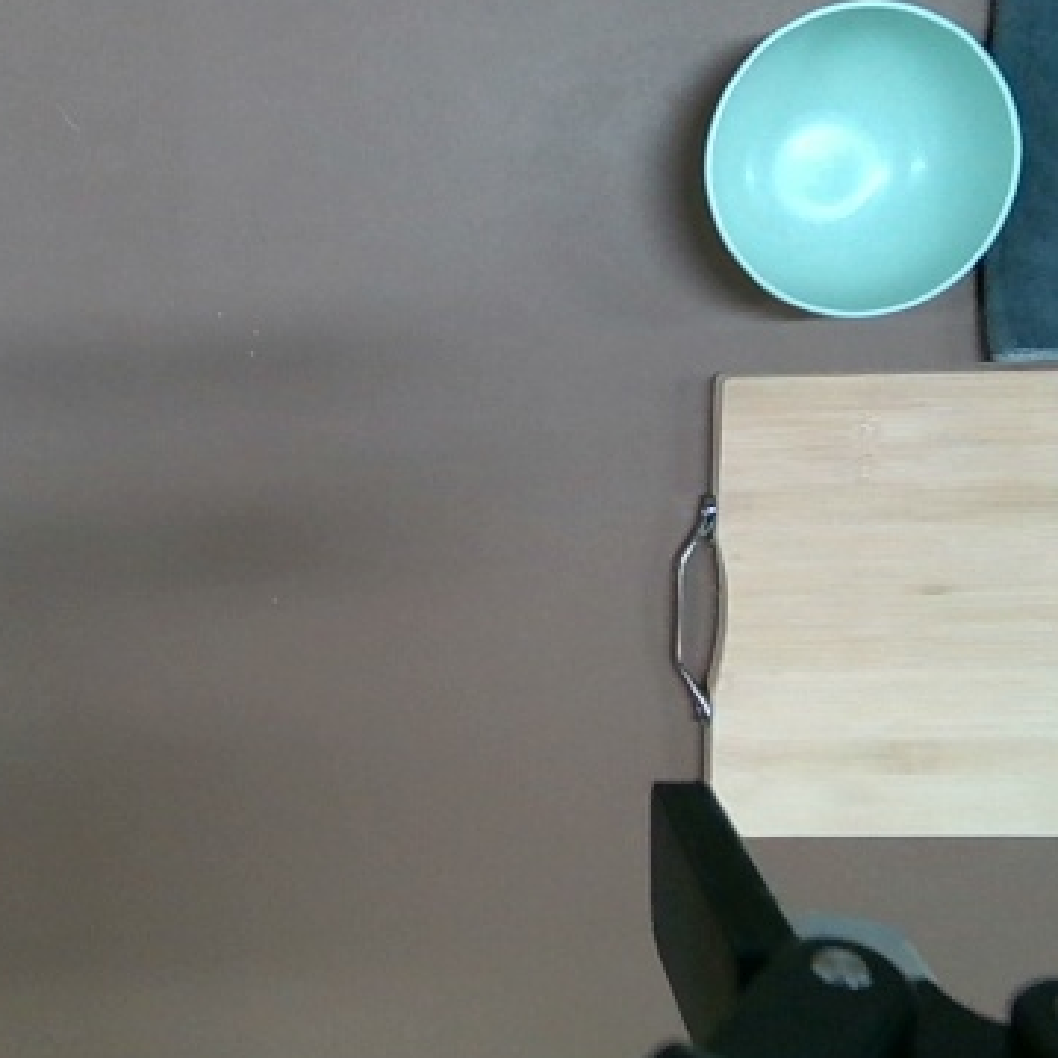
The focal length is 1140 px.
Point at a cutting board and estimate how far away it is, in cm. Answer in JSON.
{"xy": [965, 640], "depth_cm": 55.8}
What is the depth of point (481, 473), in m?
0.56
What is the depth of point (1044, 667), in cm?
55.9
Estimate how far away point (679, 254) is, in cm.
54.6
